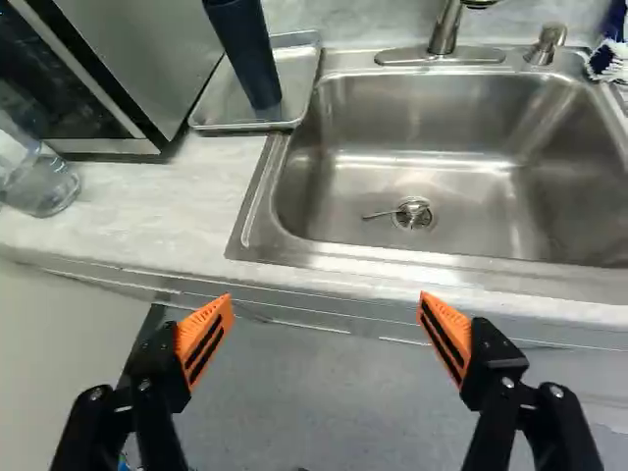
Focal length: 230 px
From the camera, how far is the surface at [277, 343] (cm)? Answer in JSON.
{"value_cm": 108.2}

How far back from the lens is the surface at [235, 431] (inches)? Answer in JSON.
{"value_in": 37.9}

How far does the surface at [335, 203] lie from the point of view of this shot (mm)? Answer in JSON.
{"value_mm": 612}

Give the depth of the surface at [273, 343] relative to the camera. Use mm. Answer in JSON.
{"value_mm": 1083}

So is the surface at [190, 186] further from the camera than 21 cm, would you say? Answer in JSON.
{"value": true}

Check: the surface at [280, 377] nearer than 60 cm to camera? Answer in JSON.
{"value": false}

